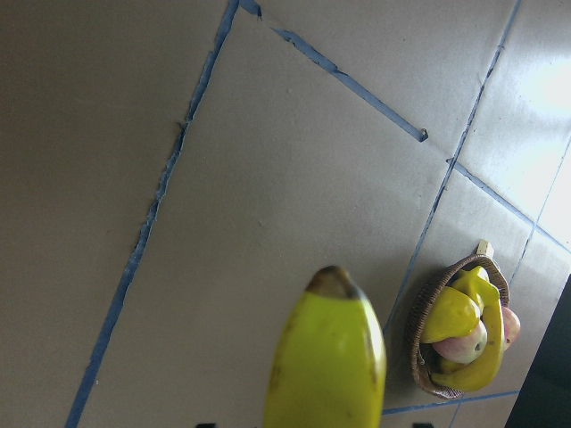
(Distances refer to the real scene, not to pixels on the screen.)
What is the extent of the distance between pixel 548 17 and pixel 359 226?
48.5cm

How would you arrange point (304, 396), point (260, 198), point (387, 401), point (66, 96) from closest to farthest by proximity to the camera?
point (304, 396) → point (66, 96) → point (260, 198) → point (387, 401)

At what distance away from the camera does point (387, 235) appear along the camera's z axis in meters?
0.536

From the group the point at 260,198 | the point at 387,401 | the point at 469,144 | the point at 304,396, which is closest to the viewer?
the point at 304,396

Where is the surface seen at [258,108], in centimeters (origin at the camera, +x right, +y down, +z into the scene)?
(-2.4, -9.4, 35.9)

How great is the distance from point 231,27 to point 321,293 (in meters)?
0.240

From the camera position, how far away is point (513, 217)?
776 mm

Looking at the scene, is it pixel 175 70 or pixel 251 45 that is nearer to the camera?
pixel 175 70

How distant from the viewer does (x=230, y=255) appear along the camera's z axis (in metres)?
0.384

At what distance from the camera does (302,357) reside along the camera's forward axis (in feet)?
0.504

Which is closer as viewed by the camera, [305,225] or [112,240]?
[112,240]

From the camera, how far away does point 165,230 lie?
13.23 inches

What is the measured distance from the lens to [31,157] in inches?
10.36

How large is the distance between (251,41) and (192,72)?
5.9 centimetres

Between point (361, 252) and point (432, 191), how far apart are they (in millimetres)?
148

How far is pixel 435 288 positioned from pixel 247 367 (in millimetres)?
298

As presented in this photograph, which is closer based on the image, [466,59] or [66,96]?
[66,96]

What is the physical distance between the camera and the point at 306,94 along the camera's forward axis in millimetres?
389

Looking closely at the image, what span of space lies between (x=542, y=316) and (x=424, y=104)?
852mm

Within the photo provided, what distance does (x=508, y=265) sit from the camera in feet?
2.723

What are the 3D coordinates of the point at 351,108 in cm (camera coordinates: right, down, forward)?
(6.9, -11.2, 43.1)

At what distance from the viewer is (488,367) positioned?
2.081 feet

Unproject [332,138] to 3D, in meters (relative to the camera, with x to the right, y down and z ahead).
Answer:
(0.048, -0.080, 0.426)
